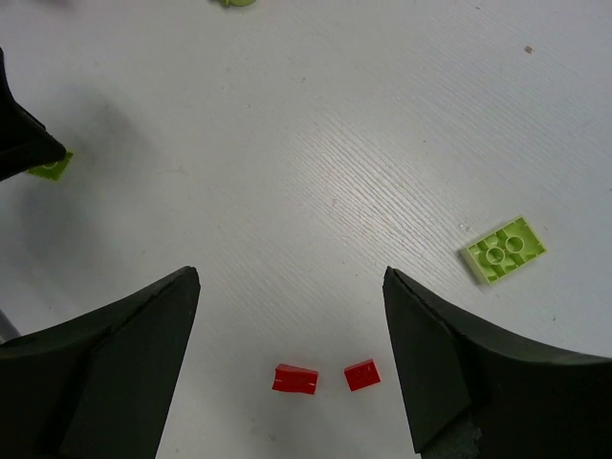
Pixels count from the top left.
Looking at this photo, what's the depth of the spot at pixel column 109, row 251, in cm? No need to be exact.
34

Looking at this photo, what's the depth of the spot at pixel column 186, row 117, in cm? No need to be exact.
34

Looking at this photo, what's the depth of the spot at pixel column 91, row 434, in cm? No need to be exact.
8

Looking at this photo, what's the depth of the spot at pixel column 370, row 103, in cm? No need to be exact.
32

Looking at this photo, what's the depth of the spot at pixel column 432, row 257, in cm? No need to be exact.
30

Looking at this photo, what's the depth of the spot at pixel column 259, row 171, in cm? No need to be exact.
32

